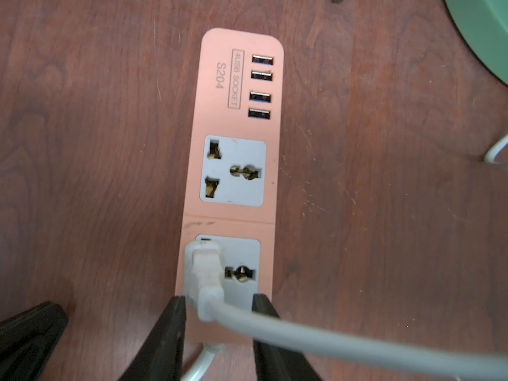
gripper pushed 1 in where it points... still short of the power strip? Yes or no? Yes
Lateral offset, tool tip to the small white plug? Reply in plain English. The arm's lateral step to align the jaws with the small white plug is 0.4 in left.
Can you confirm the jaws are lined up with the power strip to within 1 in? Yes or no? No
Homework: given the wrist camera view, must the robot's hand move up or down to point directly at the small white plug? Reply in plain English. In the camera picture, the vertical way to aim at the small white plug is up.
